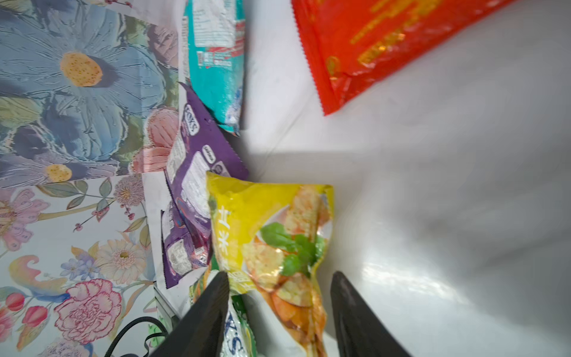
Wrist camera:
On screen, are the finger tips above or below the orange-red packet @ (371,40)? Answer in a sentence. The finger tips appear below the orange-red packet @ (371,40) in the photo.
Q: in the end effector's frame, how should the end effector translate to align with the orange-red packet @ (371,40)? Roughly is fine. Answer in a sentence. Correction is 5 centimeters right and 10 centimeters up.
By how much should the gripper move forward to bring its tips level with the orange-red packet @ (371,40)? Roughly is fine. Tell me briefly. Close to 5 centimeters.
